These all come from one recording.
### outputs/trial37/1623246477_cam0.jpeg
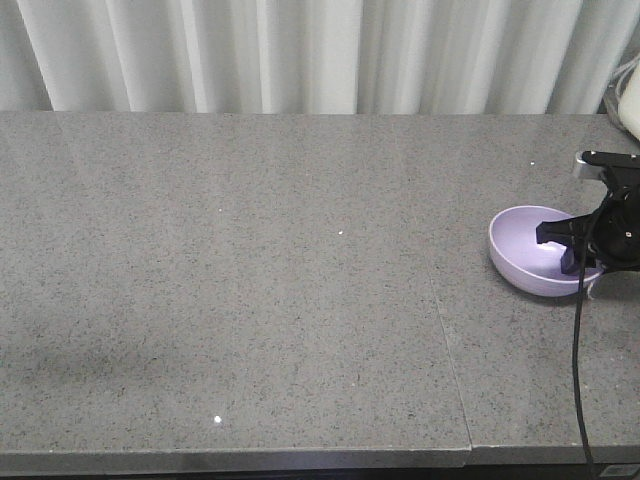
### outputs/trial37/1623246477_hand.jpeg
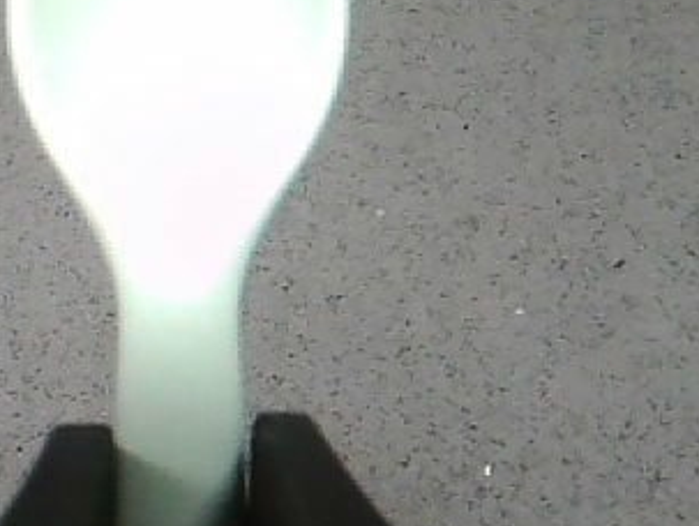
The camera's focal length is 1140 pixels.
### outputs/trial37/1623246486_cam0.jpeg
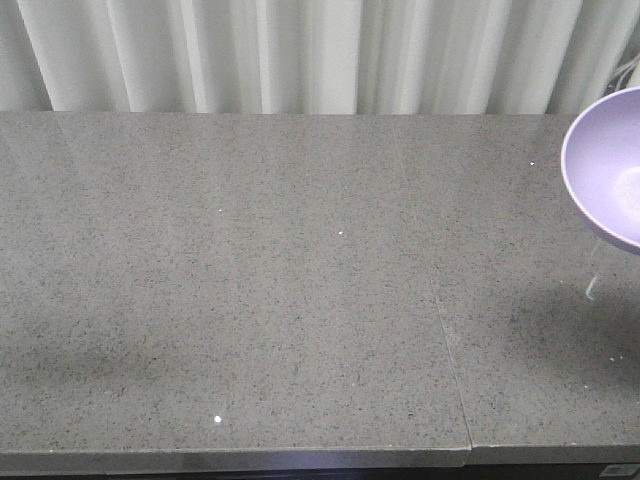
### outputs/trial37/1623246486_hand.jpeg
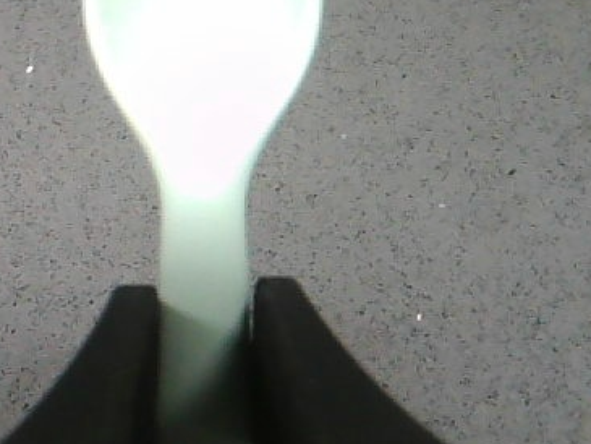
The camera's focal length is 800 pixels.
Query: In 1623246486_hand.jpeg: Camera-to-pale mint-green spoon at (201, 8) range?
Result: Approximately 10.0 cm.
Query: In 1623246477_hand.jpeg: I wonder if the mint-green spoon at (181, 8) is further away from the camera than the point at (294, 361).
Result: No.
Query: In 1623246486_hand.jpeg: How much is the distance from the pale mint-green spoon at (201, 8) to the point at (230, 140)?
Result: Approximately 1.7 cm.
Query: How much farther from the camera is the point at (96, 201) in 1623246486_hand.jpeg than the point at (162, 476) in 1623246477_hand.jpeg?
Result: 34.4 cm.
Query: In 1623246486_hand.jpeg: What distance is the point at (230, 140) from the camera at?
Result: Approximately 10.5 cm.
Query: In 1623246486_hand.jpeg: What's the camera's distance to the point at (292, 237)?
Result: Approximately 47.1 cm.
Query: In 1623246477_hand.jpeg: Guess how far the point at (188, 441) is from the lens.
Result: Approximately 10.9 cm.
